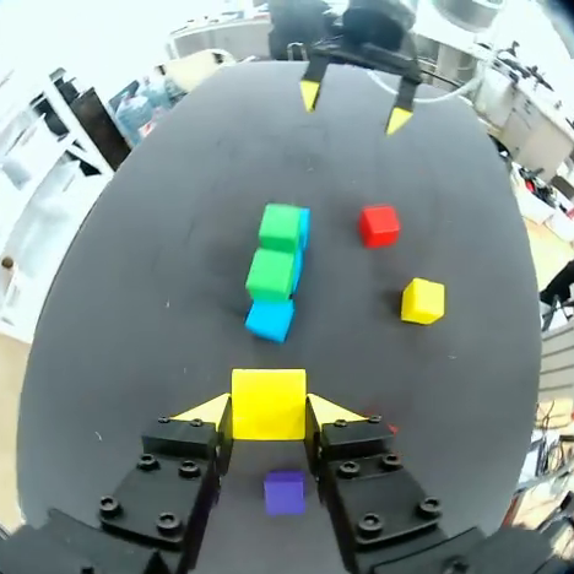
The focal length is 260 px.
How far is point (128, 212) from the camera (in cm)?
31.4
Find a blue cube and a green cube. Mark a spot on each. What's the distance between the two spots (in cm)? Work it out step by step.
Blue cube: at (269, 319), depth ≈ 20.7 cm
Green cube: at (271, 272), depth ≈ 18.7 cm
Difference across the image ≈ 3.5 cm
Depth difference = 20.7 - 18.7 = 2.0 cm
Straight-line distance = √(difference across the image² + depth difference²) = √(3.5² + 2.0²) = 4.0 cm
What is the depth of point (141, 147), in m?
0.38
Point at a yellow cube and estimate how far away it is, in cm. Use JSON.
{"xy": [269, 397], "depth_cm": 10.1}
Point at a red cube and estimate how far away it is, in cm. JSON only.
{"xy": [380, 227], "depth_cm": 22.3}
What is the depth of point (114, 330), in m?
0.25
